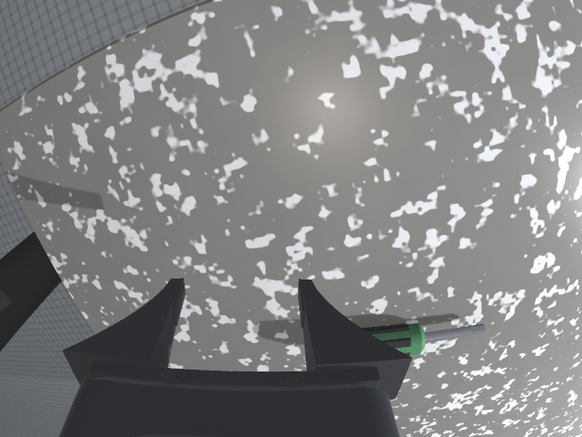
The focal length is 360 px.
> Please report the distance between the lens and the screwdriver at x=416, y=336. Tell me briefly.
The screwdriver at x=416, y=336 is at a depth of 19.9cm.
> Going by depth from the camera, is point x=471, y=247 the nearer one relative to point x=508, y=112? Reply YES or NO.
NO
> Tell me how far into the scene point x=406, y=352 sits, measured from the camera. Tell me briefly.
Looking through the camera, point x=406, y=352 is about 20.0cm away.
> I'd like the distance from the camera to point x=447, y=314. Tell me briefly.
In camera coordinates, point x=447, y=314 has a depth of 21.2cm.
